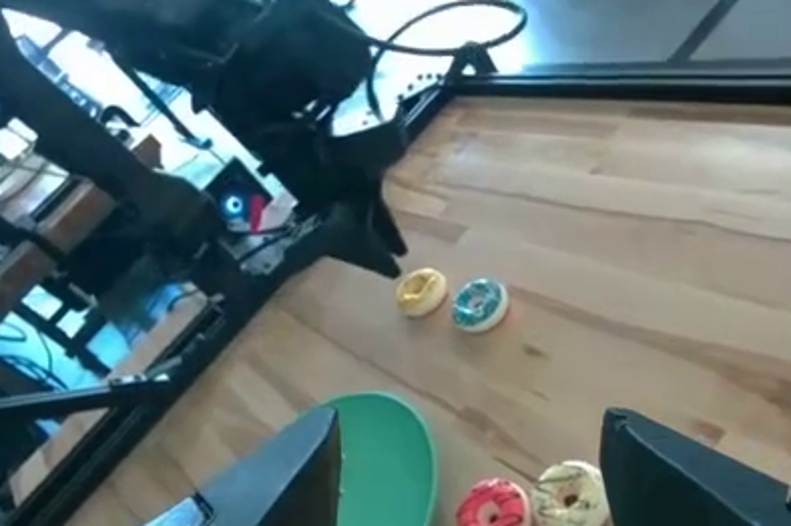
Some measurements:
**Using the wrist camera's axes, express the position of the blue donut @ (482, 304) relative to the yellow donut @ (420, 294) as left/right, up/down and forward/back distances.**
51 millimetres right, 11 millimetres down, 51 millimetres back

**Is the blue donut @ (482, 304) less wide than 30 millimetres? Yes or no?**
No

